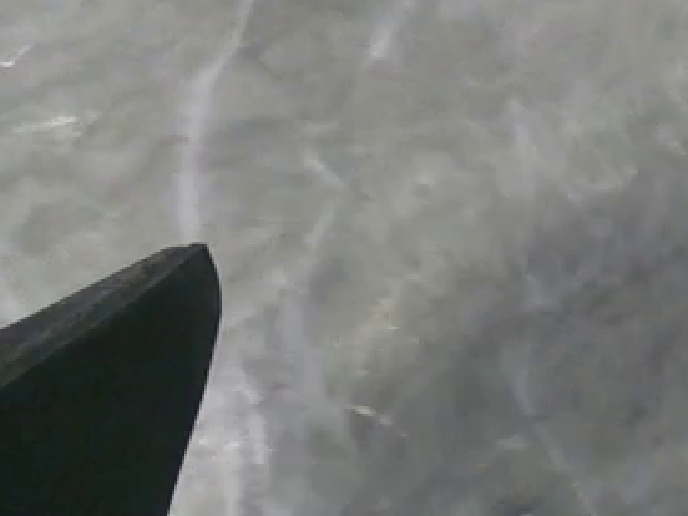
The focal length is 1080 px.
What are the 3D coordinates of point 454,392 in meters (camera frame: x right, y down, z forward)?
(0.024, 0.027, 0.224)

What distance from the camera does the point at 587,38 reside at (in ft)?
0.74

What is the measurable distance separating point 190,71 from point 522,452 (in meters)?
0.11

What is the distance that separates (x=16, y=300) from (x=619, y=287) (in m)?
0.12

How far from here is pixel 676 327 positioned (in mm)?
219

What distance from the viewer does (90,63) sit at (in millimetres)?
240

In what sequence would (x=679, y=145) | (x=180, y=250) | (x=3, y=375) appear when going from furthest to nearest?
(x=679, y=145) > (x=180, y=250) > (x=3, y=375)

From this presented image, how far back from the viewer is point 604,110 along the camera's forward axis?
224 mm

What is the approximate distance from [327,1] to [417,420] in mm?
91

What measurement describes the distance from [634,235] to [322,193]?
66 mm

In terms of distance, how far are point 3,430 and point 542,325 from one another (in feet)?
0.45

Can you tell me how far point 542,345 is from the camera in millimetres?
223

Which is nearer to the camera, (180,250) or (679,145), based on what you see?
(180,250)

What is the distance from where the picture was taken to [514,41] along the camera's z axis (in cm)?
22.8

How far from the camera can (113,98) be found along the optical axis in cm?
23.9

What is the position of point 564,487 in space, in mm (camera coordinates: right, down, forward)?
(45, 47, 220)

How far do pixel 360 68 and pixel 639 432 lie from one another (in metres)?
0.10

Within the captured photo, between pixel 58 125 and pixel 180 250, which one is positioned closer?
pixel 180 250

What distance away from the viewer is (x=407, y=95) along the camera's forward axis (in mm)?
230

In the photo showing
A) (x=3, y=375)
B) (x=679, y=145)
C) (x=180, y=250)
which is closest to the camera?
(x=3, y=375)

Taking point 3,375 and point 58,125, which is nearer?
point 3,375

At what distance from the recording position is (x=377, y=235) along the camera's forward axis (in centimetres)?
22.9

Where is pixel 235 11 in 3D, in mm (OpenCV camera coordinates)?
(-22, -53, 237)
